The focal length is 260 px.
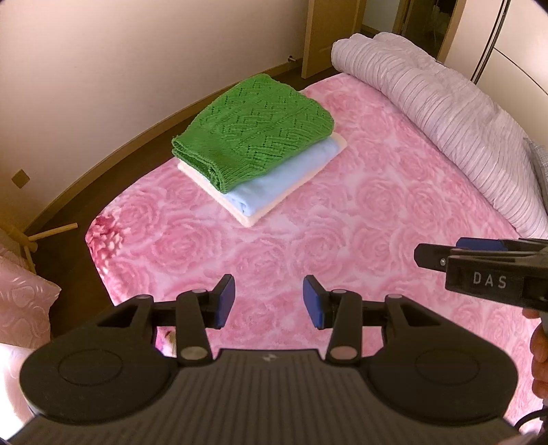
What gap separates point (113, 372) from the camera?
1.86 inches

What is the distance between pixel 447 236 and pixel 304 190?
37.1cm

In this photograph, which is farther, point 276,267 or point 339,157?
point 339,157

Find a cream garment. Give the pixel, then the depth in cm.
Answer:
(260, 216), 48.9 cm

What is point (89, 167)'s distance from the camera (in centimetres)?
109.3

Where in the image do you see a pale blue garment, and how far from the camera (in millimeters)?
(284,181), 470 millimeters

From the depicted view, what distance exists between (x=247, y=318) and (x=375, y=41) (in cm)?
94.0

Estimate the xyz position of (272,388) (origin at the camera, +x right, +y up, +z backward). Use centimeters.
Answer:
(0.1, -3.8, -4.9)

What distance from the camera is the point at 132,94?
3.314 feet

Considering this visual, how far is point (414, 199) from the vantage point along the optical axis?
546 millimetres

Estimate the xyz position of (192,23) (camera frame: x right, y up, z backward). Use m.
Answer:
(-0.356, 0.948, -0.926)

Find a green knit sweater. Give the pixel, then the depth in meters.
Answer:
(253, 132), 0.446 meters

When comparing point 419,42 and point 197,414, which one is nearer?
point 197,414

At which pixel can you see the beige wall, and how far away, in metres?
(120, 68), 0.861 metres

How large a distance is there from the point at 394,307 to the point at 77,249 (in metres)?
1.285

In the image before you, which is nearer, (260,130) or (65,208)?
(260,130)

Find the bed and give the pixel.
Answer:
[343,240]

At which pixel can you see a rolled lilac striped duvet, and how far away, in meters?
(456,120), 0.530 meters

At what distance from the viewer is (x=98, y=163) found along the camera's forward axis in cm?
111.9

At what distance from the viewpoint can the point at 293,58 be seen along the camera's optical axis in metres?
1.539

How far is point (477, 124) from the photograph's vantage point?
49.3 cm

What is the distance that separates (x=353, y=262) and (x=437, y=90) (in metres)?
0.588

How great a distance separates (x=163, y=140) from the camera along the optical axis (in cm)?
128.2
